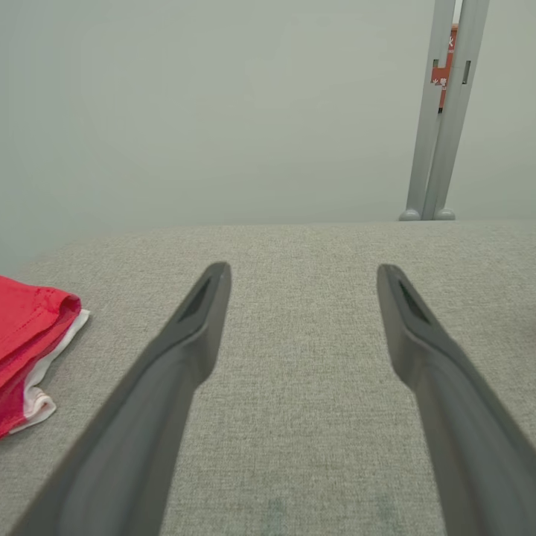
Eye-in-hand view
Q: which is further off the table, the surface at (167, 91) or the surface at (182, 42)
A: the surface at (182, 42)
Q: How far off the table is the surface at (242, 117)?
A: 46 millimetres
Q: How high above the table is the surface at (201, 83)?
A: 101 millimetres
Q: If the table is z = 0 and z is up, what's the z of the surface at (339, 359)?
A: 0 millimetres
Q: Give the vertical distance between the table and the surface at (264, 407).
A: 0 millimetres
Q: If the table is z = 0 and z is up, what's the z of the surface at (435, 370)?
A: 122 millimetres
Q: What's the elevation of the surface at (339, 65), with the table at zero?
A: 116 millimetres
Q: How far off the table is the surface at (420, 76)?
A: 95 millimetres
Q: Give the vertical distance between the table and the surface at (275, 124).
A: 31 millimetres
